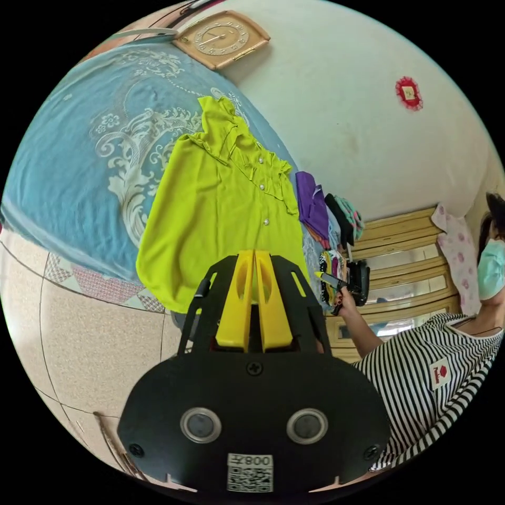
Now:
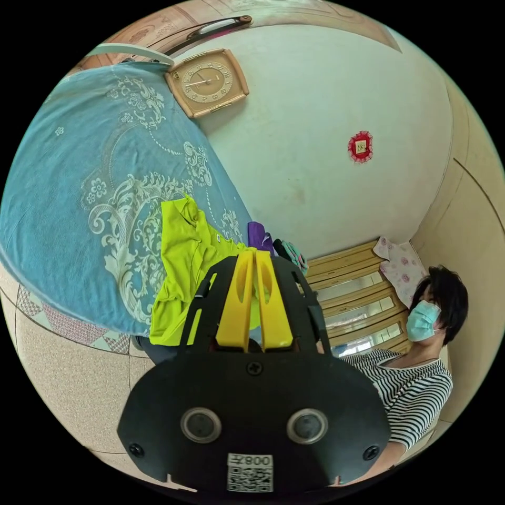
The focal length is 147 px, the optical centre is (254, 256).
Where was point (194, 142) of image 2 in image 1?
[223, 88]
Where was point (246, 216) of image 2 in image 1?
[293, 166]
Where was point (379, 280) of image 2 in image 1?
[434, 255]
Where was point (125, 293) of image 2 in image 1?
[131, 217]
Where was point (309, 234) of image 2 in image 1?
[363, 191]
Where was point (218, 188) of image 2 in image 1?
[258, 131]
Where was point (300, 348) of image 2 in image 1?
on the gripper
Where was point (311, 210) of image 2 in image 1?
[366, 161]
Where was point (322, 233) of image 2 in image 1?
[378, 191]
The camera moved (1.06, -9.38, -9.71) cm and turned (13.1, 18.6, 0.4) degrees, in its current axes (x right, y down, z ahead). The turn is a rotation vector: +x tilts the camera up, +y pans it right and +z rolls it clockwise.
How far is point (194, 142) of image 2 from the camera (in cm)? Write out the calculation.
In image 1: (223, 88)
Lens distortion: too large to triangulate
Depth: about 60.4 cm
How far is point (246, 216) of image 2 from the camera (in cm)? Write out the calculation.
In image 1: (293, 166)
Lens distortion: too large to triangulate
Depth: about 122.2 cm
